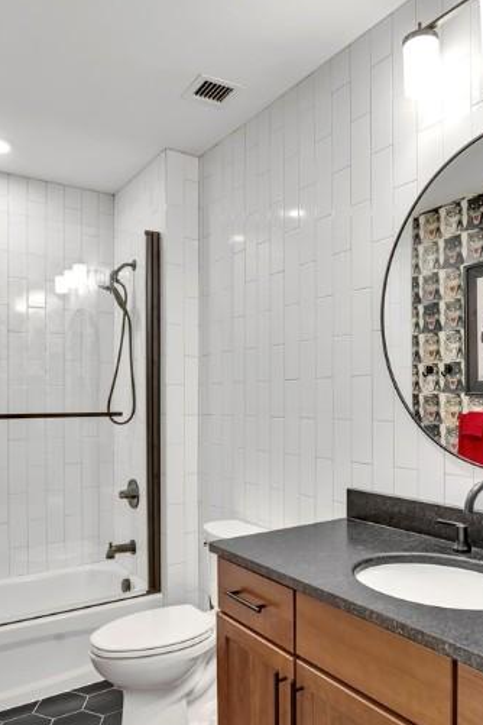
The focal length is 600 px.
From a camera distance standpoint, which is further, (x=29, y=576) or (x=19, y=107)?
(x=29, y=576)

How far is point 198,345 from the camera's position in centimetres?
307

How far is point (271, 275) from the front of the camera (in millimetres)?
2477

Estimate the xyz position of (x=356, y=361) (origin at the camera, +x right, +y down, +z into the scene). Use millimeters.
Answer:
(390, -3, 2000)

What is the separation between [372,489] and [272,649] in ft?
2.17

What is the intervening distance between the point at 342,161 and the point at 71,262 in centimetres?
186

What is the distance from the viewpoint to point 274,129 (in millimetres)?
2515

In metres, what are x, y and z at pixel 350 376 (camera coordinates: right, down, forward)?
(0.38, 0.05, 2.02)

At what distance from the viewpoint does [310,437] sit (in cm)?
220

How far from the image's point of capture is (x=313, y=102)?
7.50 ft

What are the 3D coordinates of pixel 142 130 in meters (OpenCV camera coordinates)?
(-0.45, -1.05, 2.83)

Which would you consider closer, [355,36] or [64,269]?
[355,36]

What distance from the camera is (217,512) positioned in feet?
9.29

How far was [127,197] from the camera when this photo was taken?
3.51 meters

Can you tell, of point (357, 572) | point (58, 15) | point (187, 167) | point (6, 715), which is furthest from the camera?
point (187, 167)

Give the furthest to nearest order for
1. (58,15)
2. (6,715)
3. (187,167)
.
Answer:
(187,167)
(6,715)
(58,15)

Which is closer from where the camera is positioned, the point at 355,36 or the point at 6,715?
the point at 355,36

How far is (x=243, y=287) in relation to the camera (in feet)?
8.78

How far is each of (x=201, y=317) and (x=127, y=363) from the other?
496 mm

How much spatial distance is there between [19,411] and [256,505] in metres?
1.51

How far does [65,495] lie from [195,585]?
924 millimetres

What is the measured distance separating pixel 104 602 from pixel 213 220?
6.26ft

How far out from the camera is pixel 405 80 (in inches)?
67.7
